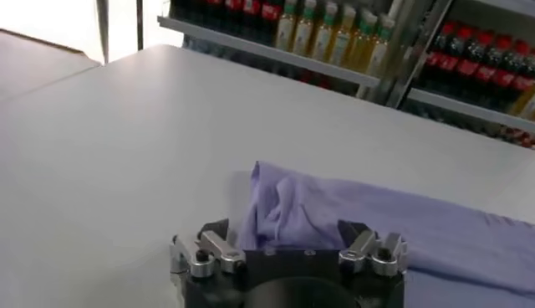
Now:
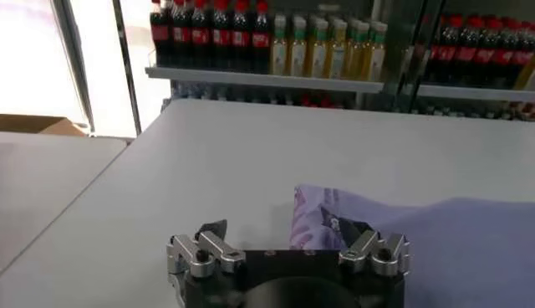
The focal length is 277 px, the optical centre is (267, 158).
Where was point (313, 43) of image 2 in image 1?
[320, 26]
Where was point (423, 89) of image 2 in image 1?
[415, 93]
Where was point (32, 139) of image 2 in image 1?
[19, 43]
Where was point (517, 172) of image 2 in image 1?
[427, 165]
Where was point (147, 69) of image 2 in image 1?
[159, 18]
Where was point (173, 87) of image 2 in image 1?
[185, 41]
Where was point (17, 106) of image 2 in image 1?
[41, 31]
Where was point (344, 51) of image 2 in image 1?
[348, 39]
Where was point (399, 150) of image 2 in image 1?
[334, 125]
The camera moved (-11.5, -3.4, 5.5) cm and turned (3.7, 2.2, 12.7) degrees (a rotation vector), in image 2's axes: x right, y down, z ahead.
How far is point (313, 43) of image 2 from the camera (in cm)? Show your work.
Same point in image 1: (320, 26)
Lens distortion: small
With the camera's turn undone = (320, 26) rotated by (-3.7, -2.2, -12.7) degrees = (280, 41)
Parallax in x = 280 − 313 = -33 px
Pixels from centre = 280 − 267 = 13 px
Depth = (focal length × move right − pixels from centre × move ahead) / parallax = (277 × (-11.5) − 13 × 5.5) / (-33) = (-3185.5 − 71.5) / (-33) = -3257 / (-33) = 98.7 cm
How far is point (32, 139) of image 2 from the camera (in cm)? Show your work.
Same point in image 1: (19, 43)
Lens distortion: small
With the camera's turn undone = (19, 43) rotated by (-3.7, -2.2, -12.7) degrees = (-14, 118)
Parallax in x = -14 − 32 = -46 px
Pixels from centre = -14 − 267 = -281 px
Depth = (focal length × move right − pixels from centre × move ahead) / parallax = (277 × (-11.5) − (-281) × 5.5) / (-46) = (-3185.5 − (-1545.5)) / (-46) = -1640 / (-46) = 35.7 cm
